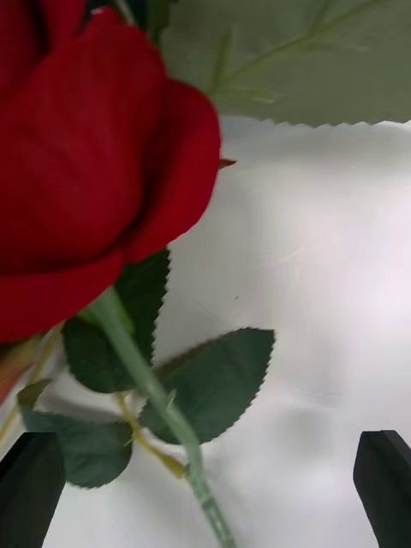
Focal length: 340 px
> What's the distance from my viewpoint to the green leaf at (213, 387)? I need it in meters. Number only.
0.12
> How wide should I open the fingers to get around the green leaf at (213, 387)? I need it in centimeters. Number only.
3
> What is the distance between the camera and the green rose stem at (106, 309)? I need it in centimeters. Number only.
11
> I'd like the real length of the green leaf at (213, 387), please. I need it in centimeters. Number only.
4
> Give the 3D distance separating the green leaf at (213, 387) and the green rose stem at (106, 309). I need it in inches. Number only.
2
